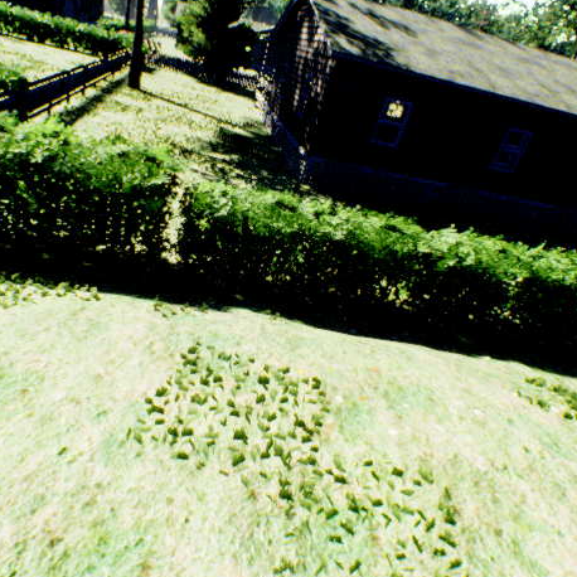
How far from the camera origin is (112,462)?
9.96 feet

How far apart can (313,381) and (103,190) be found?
14.1ft

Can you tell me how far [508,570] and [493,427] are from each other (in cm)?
150

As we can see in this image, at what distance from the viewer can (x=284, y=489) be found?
10.0 ft

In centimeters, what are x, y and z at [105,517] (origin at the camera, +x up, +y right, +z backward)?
(-146, -120, -272)

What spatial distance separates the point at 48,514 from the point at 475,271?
7210 millimetres

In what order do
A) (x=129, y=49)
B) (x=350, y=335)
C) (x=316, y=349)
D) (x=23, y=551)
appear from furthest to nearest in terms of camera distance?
(x=129, y=49) → (x=350, y=335) → (x=316, y=349) → (x=23, y=551)

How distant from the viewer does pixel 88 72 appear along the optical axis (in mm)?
18076

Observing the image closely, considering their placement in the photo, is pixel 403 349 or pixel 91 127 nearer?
pixel 403 349

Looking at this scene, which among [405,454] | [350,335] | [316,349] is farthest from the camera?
[350,335]

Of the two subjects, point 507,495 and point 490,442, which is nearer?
point 507,495

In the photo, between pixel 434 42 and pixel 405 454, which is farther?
pixel 434 42

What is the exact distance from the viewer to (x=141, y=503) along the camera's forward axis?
2845 mm

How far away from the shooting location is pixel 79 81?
55.5 feet

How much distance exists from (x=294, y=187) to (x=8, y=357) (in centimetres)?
1140

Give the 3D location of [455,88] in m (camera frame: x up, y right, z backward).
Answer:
(6.91, 5.68, -13.60)

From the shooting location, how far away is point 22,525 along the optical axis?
2.56 meters

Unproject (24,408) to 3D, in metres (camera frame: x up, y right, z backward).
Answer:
(-1.00, -2.25, -3.39)

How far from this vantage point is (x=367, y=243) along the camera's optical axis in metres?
7.15

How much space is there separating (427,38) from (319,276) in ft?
40.9

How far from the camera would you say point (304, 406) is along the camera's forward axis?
4049 mm

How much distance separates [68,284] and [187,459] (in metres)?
3.75

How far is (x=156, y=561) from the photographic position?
257 centimetres
